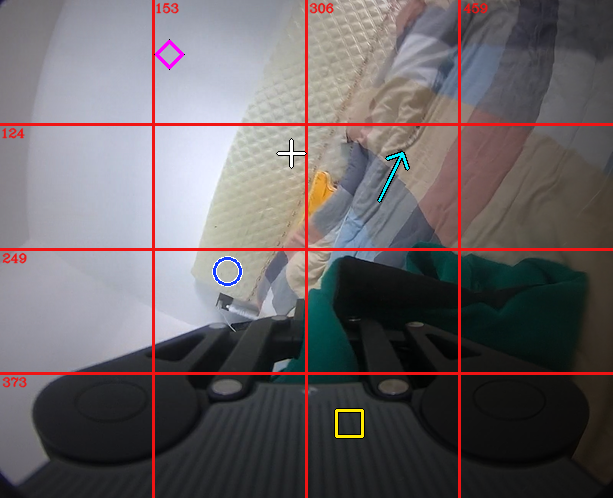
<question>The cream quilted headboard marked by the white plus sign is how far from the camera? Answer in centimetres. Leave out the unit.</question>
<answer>113</answer>
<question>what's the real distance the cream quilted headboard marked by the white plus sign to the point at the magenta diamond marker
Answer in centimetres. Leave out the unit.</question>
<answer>79</answer>
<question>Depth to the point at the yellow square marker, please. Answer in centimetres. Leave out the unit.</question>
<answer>5</answer>
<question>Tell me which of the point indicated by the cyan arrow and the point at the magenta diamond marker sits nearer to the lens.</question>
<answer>point indicated by the cyan arrow</answer>
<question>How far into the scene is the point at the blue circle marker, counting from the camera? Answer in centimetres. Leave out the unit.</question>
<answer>141</answer>
